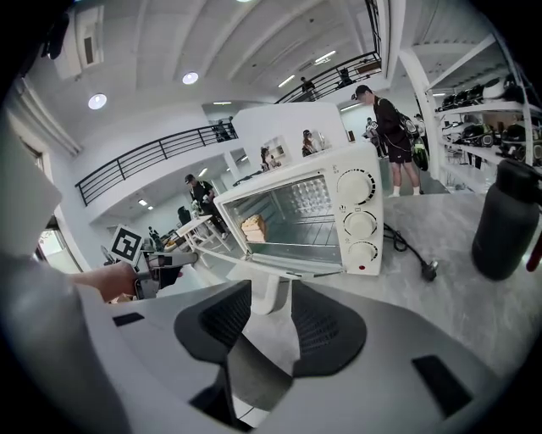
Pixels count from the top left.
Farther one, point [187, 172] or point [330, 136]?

point [187, 172]

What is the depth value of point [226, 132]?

470 cm

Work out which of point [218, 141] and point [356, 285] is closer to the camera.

point [356, 285]

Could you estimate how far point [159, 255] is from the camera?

22 cm

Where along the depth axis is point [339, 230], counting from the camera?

21 cm

